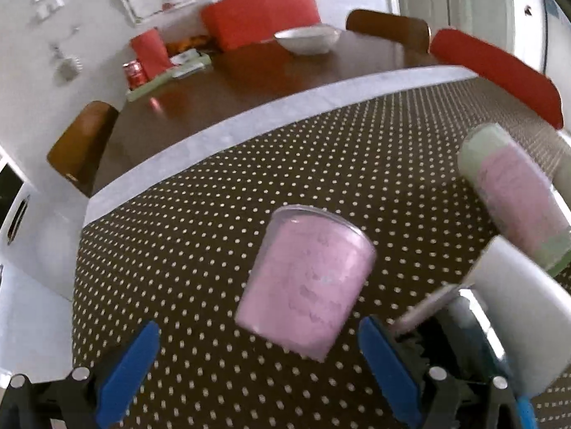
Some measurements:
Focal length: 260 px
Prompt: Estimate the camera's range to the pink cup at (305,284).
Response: 12.0 centimeters.

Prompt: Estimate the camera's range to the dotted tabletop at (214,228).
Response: 23.0 centimeters.

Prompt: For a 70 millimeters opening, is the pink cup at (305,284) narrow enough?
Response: Yes.

